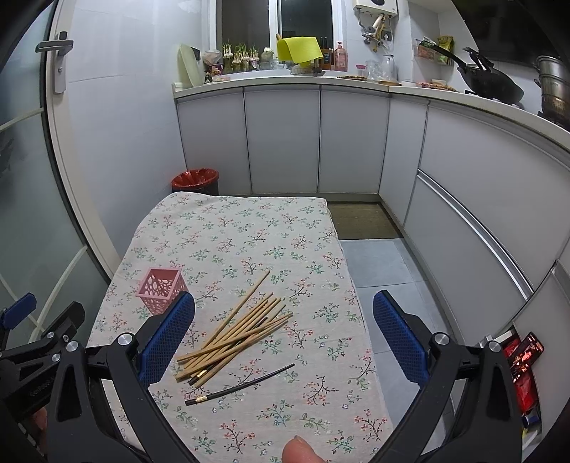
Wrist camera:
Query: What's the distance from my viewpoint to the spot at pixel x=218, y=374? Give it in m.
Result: 0.30 metres
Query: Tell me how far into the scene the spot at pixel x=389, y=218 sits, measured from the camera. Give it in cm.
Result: 124 centimetres
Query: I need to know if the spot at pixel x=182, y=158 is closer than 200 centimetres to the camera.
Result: yes
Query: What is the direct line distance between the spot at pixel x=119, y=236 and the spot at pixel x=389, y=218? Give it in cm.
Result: 139 centimetres
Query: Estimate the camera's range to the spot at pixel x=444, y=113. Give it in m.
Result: 0.56 metres
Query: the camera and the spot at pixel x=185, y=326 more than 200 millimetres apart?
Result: no
